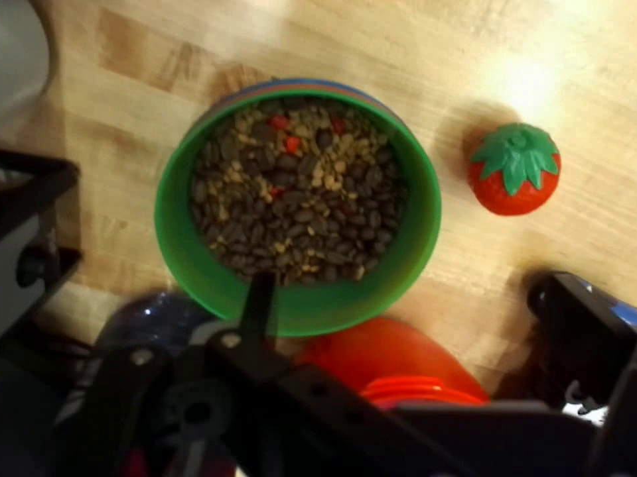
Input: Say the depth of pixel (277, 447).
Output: It's 0.095 meters away.
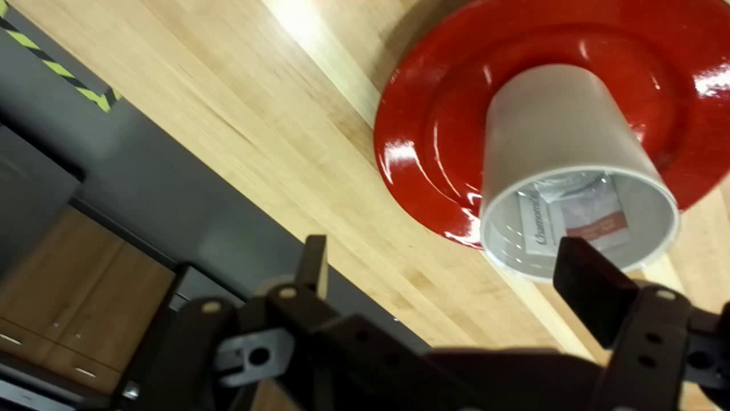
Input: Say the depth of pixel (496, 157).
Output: It's 0.255 meters away.
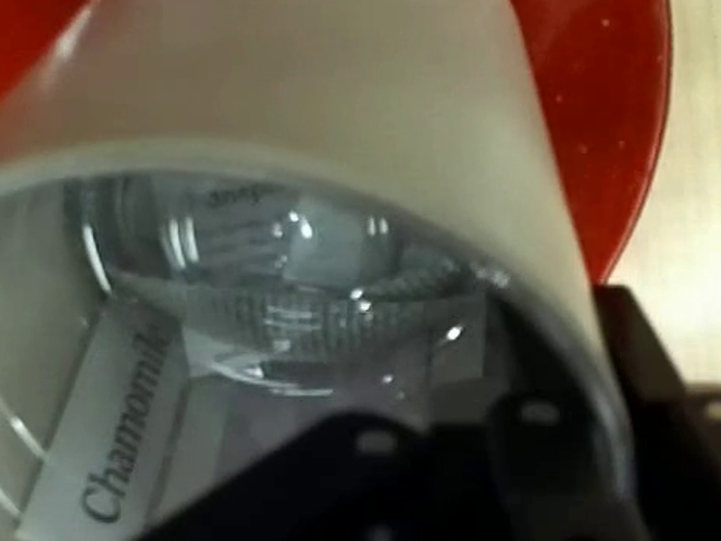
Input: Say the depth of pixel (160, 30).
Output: It's 0.147 meters away.
